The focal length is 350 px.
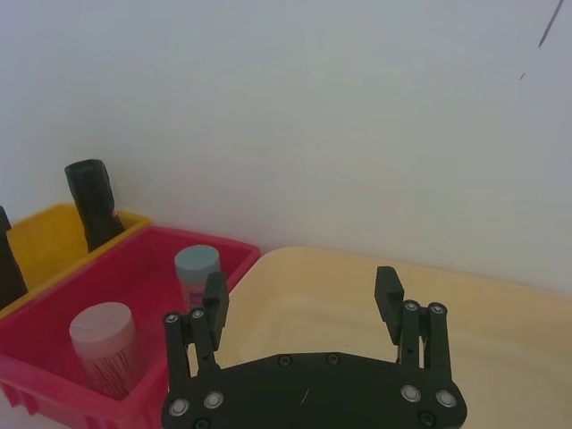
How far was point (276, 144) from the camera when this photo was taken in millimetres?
407

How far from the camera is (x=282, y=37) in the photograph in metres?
0.349

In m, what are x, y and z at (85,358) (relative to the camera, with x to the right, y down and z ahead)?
(-0.172, 0.123, 0.296)

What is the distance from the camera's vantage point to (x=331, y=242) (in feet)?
1.438

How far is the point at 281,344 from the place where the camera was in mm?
393

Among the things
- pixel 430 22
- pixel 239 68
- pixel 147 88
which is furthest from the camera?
pixel 147 88

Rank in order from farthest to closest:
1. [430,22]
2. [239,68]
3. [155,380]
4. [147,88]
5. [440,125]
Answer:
1. [147,88]
2. [239,68]
3. [440,125]
4. [430,22]
5. [155,380]

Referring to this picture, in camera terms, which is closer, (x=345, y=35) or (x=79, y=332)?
(x=79, y=332)

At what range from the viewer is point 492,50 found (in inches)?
11.39

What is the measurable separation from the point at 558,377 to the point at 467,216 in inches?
6.91

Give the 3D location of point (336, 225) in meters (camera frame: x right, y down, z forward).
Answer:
(0.059, 0.014, 0.426)

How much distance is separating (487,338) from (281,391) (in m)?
0.361

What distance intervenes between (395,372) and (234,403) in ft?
0.165

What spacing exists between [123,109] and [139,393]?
353mm

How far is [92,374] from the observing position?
304 millimetres

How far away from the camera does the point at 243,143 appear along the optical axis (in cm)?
42.2

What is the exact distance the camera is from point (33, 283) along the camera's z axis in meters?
0.485

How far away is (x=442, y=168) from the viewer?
1.143 ft

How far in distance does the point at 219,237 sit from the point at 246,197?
0.213 feet

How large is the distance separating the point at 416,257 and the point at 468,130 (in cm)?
15.0

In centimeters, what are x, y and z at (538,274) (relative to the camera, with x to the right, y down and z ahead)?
(25.7, 6.2, 35.6)

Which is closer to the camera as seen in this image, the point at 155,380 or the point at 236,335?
the point at 155,380

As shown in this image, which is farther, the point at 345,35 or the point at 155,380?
the point at 345,35
